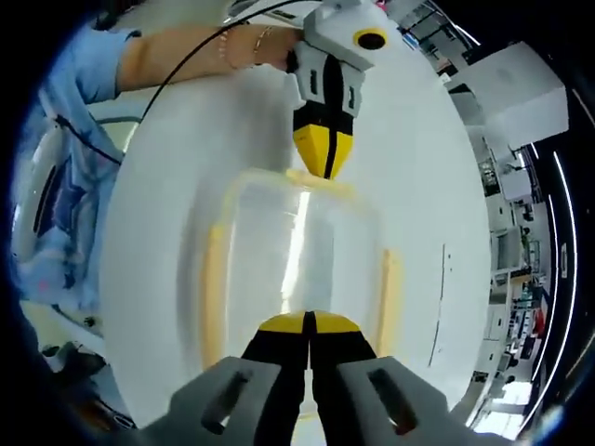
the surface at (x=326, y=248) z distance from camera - 23 cm
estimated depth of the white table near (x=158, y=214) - 15 cm
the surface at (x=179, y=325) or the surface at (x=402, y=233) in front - the surface at (x=179, y=325)
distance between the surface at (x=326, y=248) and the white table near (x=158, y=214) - 19 cm
